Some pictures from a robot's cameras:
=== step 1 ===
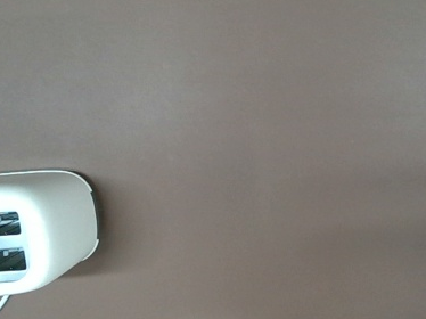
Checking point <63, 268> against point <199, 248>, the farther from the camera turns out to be point <199, 248>.
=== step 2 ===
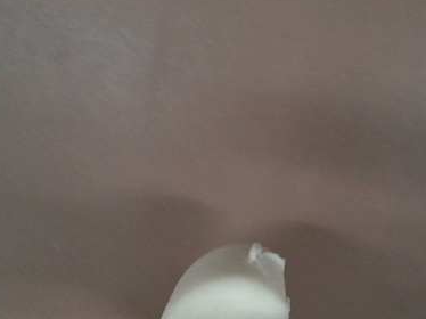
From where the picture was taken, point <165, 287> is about 19.8 centimeters away.
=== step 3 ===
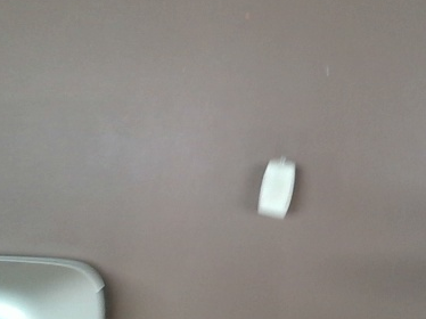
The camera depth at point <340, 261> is 53.6 centimeters.
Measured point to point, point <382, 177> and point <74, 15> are 44.8 centimeters apart.
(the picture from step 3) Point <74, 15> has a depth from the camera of 61.0 centimeters.
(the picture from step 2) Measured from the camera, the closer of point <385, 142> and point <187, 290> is point <187, 290>.
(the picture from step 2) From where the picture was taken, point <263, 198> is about 18.6 centimeters away.
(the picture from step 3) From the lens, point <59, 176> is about 60.8 centimeters away.
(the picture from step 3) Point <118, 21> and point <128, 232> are 27.3 centimeters apart.
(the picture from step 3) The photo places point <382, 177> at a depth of 53.0 centimeters.
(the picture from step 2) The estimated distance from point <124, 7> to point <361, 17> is 9.2 centimeters.
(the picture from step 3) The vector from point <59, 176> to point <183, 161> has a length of 17.0 centimeters.
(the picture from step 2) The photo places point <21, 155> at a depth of 19.7 centimeters.
